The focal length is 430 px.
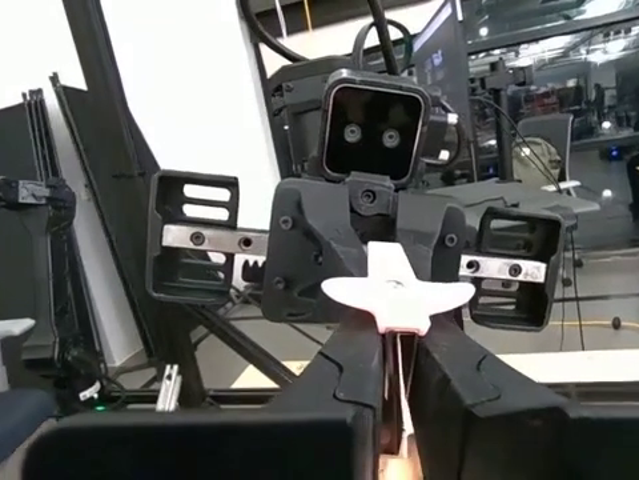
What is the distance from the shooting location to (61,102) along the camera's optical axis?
3.06 m

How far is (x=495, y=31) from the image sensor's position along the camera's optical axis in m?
3.45

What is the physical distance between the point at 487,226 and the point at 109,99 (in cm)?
55.9

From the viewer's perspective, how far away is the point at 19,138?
3147 mm

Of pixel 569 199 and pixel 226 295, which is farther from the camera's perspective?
pixel 569 199

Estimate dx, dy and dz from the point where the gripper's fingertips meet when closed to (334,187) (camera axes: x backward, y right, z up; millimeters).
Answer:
(-62, -13, 40)

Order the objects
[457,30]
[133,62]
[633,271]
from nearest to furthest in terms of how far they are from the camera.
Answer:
[457,30]
[633,271]
[133,62]

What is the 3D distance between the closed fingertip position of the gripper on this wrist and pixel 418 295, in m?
0.02

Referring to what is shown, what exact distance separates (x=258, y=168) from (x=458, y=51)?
300.8cm

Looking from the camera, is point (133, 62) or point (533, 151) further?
point (133, 62)

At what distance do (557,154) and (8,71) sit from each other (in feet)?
12.97

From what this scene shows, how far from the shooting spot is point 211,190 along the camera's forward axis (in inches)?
7.79

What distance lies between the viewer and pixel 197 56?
3.59 m

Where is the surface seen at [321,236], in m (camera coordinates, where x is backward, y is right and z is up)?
(-0.152, 0.001, 0.001)

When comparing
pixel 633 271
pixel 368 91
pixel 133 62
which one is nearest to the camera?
pixel 368 91

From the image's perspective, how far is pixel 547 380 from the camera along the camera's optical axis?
1.955 ft

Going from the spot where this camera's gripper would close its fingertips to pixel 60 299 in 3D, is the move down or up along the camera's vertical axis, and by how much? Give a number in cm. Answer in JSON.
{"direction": "down", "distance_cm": 7.9}

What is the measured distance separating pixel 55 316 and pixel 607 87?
161.07 inches

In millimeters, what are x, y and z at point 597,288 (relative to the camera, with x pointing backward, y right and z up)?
(-2857, 1960, -343)

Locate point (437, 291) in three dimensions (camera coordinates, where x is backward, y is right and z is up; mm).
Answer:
(-95, 27, -12)

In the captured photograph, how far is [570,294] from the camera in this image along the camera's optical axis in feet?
9.31

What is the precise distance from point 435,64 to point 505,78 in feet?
0.86

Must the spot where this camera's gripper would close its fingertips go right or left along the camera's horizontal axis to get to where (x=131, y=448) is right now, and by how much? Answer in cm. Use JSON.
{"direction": "left", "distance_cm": 3.5}

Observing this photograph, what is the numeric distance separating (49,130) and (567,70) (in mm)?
4027

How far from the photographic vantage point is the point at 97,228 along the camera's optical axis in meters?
3.27

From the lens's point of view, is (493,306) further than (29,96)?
No

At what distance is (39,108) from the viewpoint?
10.128 ft
